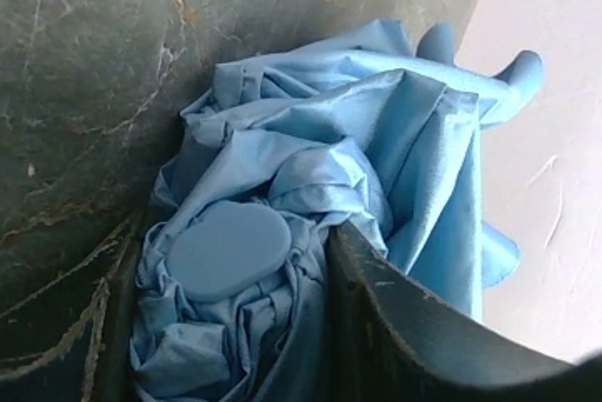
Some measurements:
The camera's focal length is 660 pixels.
Considering only width, is the round blue tip cap at (239,242) narrow enough to pass between fingers opened to 0.038m? Answer: Yep
Using the round blue tip cap at (239,242) as the anchor, say whether the fabric at (357,125) is right or left of it in the image. Answer: right
If someone slid the round blue tip cap at (239,242) over to the fabric at (357,125), would it travel up or down in the frame? Answer: up
